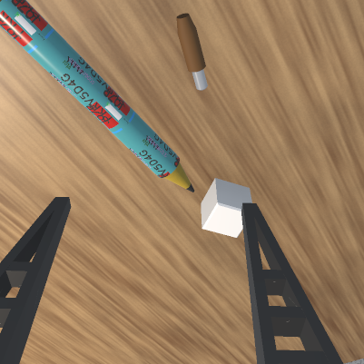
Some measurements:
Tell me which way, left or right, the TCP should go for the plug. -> right
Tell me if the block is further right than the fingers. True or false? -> true
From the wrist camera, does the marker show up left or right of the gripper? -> left
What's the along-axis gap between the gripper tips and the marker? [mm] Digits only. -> 68
